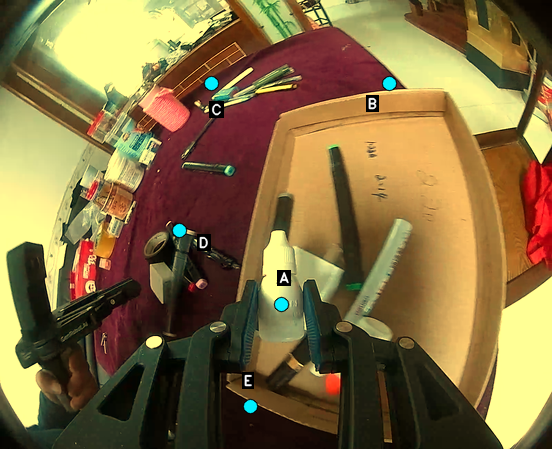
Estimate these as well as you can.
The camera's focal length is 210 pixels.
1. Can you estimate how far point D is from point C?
about 48.2 centimetres
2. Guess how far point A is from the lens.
about 11.2 centimetres
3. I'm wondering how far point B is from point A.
about 32.2 centimetres
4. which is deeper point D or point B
point D
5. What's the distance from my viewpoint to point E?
about 17.5 centimetres
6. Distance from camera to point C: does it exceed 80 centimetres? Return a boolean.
false
